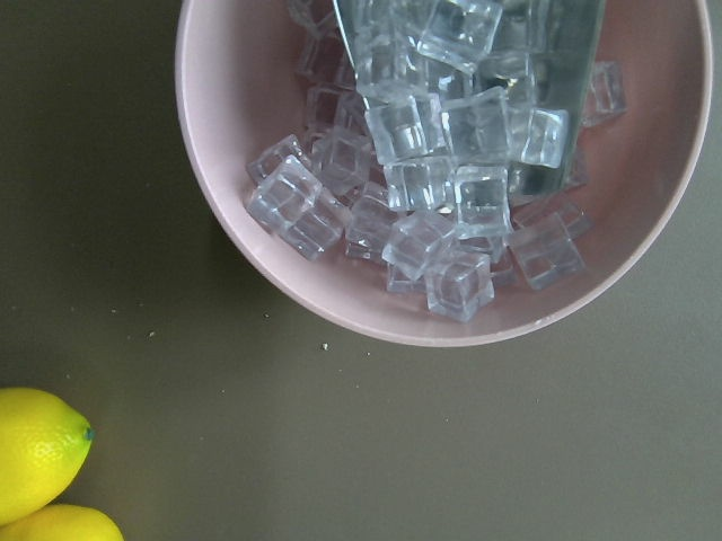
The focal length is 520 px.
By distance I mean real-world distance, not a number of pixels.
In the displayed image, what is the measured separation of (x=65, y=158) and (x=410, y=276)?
0.20m

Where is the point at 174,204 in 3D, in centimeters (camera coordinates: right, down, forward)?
(-10.6, -3.6, 29.3)

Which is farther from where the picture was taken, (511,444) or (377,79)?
(511,444)

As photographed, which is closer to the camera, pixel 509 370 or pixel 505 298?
pixel 505 298

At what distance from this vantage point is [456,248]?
8.78 inches

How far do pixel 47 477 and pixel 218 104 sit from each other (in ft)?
0.66

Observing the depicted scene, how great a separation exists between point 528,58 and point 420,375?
0.18m

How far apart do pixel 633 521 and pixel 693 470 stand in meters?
0.05

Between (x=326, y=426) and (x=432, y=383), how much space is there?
0.223 feet

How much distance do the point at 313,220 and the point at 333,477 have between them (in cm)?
16.7

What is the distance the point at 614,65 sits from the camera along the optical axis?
23.8 centimetres

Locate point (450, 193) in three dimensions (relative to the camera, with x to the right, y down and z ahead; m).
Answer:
(0.036, -0.031, 0.211)

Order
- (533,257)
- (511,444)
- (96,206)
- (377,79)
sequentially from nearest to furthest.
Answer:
1. (377,79)
2. (533,257)
3. (96,206)
4. (511,444)

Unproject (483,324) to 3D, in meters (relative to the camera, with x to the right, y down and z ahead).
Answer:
(0.050, 0.023, 0.216)

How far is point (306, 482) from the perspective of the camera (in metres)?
0.31

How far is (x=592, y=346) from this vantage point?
0.31m

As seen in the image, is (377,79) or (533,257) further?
(533,257)

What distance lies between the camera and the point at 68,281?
0.29 metres

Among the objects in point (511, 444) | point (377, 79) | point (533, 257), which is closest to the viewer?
point (377, 79)

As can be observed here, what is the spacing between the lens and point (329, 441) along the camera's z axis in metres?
0.31

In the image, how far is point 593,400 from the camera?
1.028 feet

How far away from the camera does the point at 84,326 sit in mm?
299

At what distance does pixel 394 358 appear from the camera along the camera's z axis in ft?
1.01
